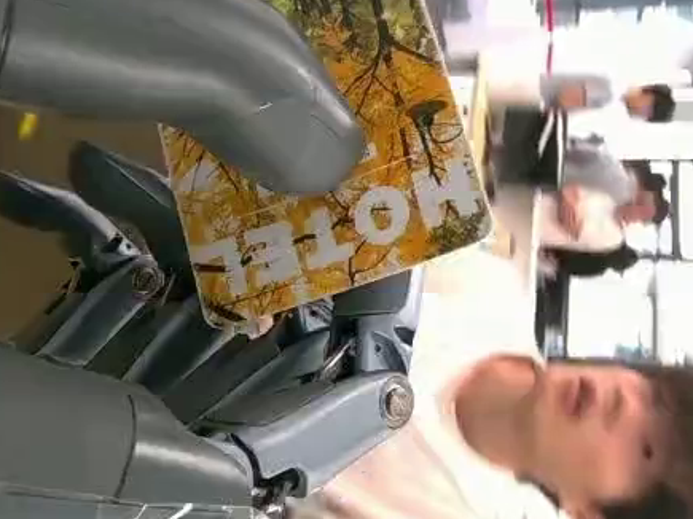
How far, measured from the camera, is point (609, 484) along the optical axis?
0.698 meters

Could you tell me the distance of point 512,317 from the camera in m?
0.882

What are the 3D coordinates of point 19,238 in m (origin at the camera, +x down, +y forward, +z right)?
(-0.011, 0.350, -0.166)

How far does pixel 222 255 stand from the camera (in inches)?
4.97

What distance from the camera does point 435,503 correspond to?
76.8cm

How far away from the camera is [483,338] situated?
0.852 metres

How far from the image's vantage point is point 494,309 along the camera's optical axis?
0.883 meters

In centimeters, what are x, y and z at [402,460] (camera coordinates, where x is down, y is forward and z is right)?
(22.6, 77.8, 6.3)

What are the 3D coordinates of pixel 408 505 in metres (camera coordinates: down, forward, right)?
(0.272, 0.767, 0.069)

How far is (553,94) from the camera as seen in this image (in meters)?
2.995

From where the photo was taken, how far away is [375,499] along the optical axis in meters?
0.769

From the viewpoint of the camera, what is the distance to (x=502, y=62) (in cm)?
286.9

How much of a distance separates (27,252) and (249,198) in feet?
0.833
